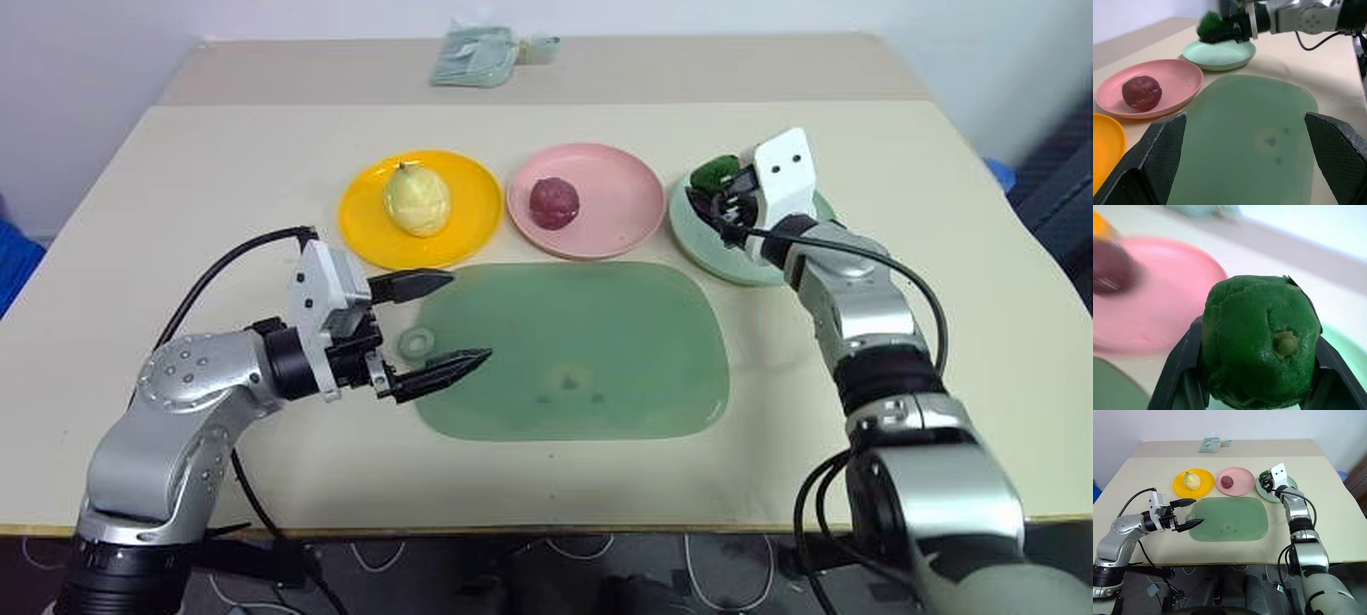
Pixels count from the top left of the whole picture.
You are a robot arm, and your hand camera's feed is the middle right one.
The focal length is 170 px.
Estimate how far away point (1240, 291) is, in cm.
6.4
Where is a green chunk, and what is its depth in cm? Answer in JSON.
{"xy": [1260, 341], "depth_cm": 5.5}
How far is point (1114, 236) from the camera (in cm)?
28.2
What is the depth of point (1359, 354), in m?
0.17
